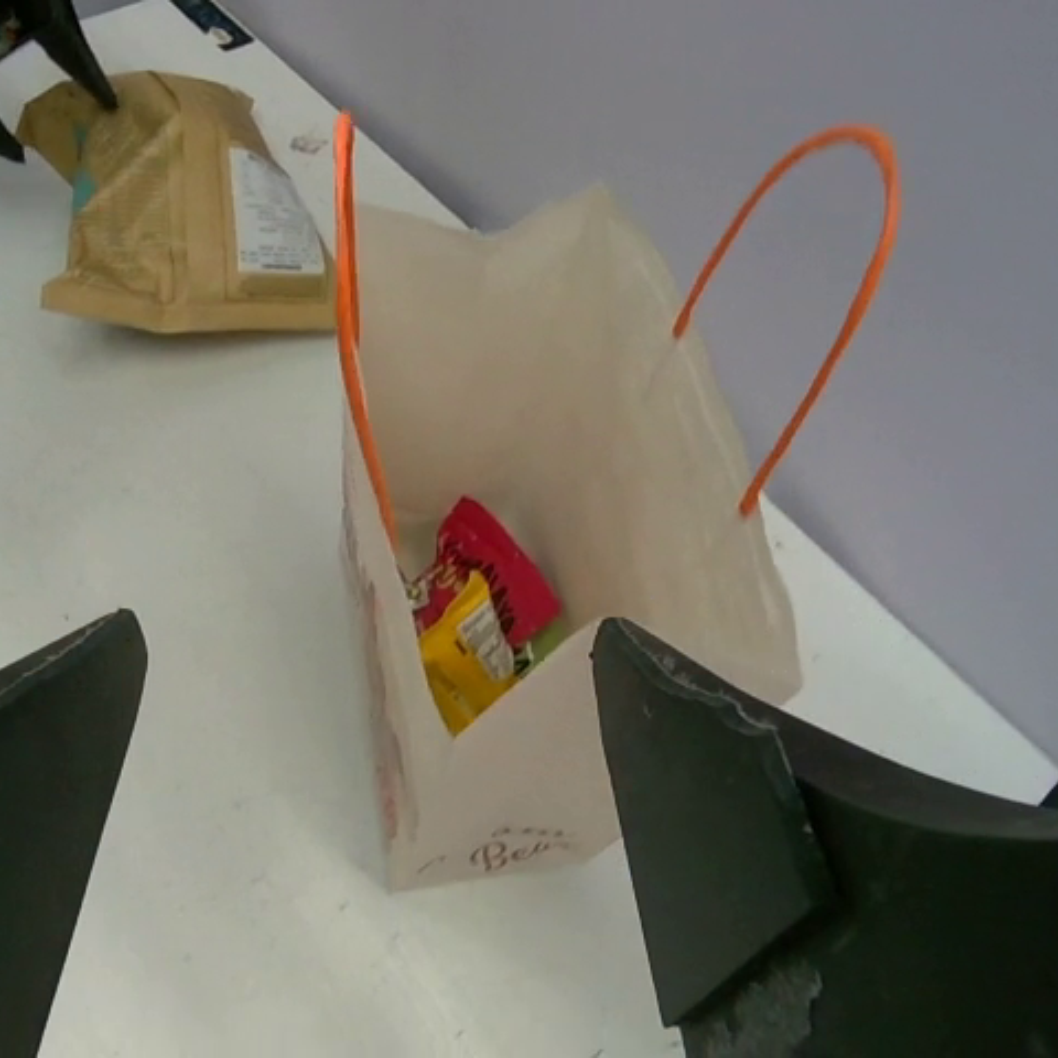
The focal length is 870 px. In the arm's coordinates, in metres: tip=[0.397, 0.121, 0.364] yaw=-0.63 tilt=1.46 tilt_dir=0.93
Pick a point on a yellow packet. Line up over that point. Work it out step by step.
Yellow packet: pixel (468, 644)
Going straight down, the gripper lands at: (323, 937)
Error right in the picture: about 0.059 m
Error up in the picture: about 0.112 m
Picture right, in the arm's axes = (cos(yaw), sin(yaw)) = (cos(-0.63), sin(-0.63)) = (0.808, -0.589)
Picture up, in the arm's axes = (-sin(yaw), cos(yaw)) = (0.589, 0.808)
Move = error right * picture right + error up * picture up = 0.059 * (0.808, -0.589) + 0.112 * (0.589, 0.808) = (0.114, 0.056) m
New position = tip + move = (0.397, 0.121) + (0.114, 0.056) = (0.511, 0.177) m
Length of the move = sqrt(0.114^2 + 0.056^2) = 0.127 m
Lined up already (within 0.02 m)? 0.127 >= 0.02, so no
